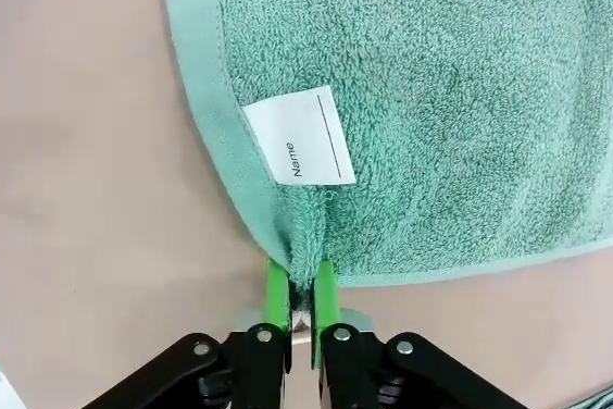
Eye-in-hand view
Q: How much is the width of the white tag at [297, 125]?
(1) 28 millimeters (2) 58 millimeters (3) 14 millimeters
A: (1)
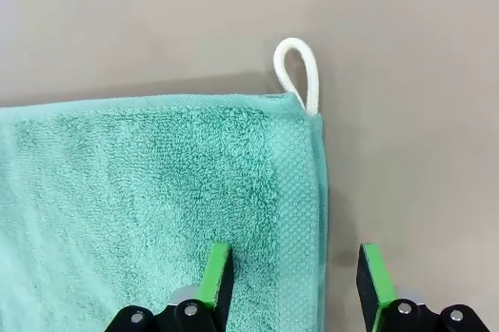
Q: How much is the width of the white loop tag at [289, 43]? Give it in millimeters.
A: 17 millimeters
